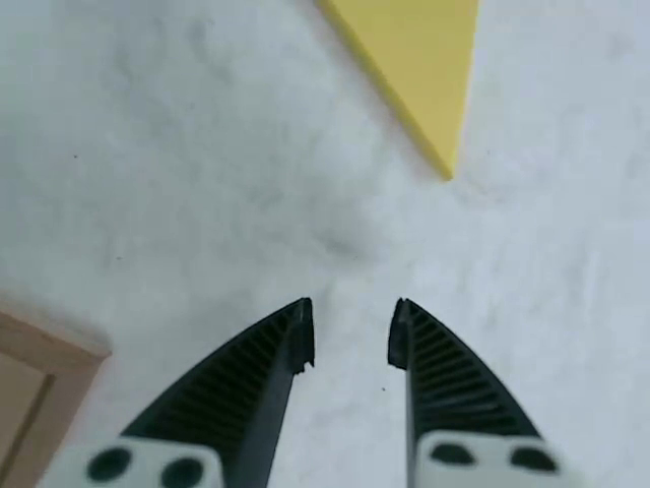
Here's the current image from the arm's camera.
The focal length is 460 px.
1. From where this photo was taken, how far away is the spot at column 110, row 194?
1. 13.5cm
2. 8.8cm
1. 13.5cm
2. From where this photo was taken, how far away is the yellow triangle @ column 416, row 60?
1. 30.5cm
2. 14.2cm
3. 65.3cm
2. 14.2cm
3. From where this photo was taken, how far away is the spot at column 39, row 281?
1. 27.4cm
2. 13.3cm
2. 13.3cm
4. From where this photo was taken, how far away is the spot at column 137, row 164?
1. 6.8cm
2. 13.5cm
2. 13.5cm
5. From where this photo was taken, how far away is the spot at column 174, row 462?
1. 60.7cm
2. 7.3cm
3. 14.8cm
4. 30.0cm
2. 7.3cm
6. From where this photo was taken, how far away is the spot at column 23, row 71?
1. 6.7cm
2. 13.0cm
2. 13.0cm
